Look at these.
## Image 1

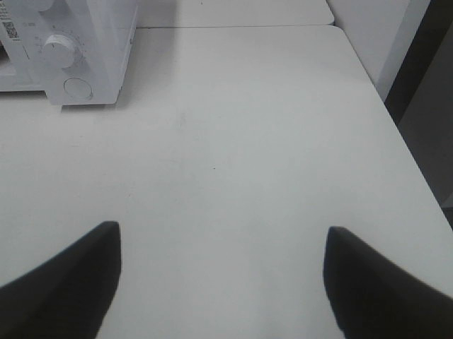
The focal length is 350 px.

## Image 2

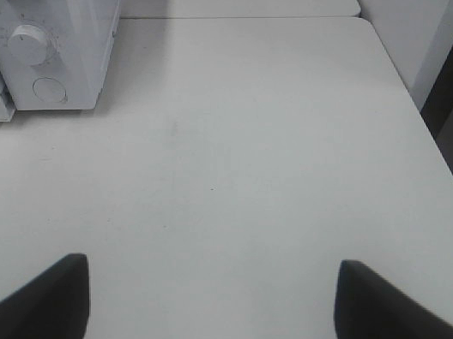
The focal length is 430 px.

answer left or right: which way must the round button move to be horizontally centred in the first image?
right
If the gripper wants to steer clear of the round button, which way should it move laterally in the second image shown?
right
